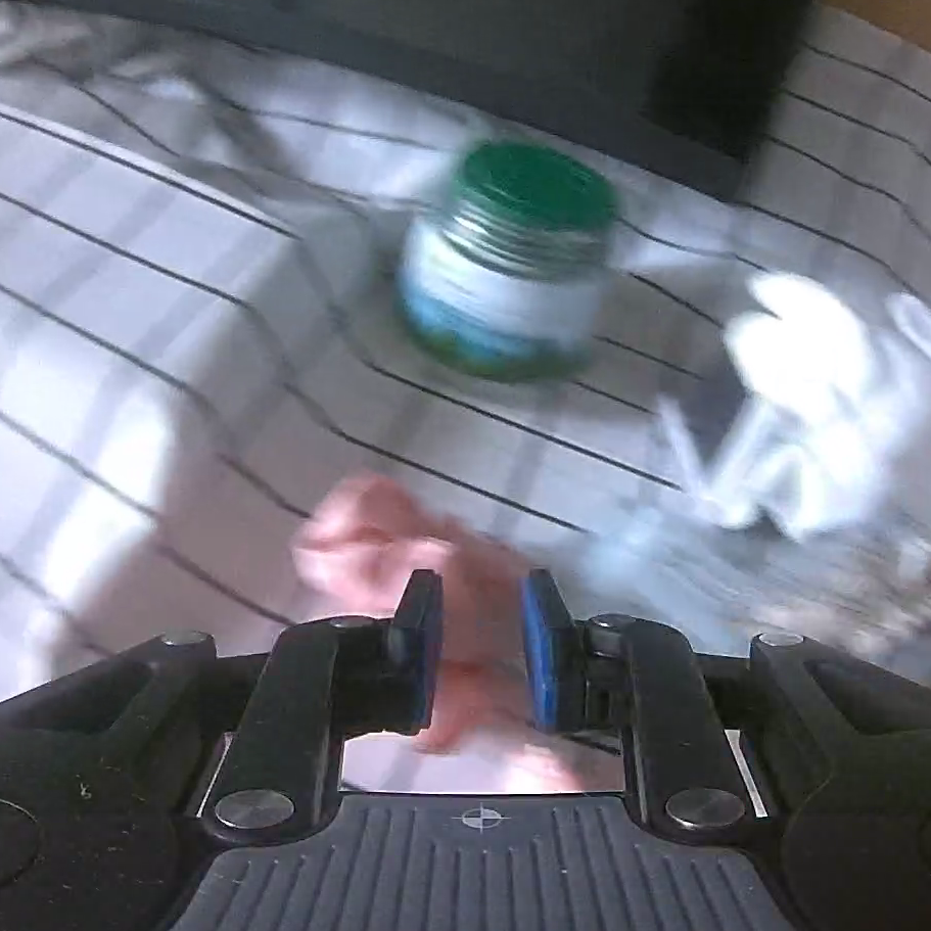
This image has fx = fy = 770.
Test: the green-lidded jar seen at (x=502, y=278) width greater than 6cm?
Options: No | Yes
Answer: Yes
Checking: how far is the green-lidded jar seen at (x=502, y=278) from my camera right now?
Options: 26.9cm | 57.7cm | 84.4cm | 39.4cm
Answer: 26.9cm
